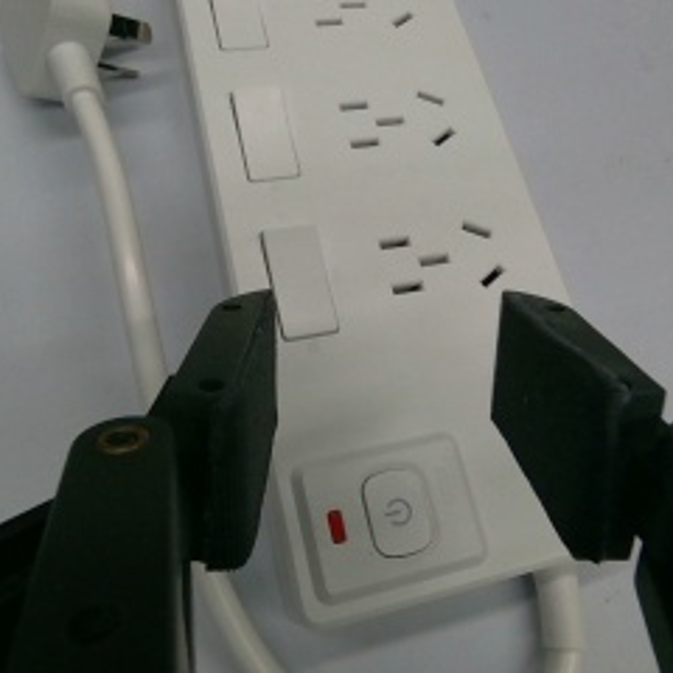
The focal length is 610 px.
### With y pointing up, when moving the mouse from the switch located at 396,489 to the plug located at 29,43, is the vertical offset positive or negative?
positive

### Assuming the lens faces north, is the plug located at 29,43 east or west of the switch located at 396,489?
west

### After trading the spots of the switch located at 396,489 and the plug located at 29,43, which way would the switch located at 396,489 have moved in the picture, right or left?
left

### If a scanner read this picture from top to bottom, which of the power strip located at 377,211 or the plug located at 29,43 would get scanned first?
the plug

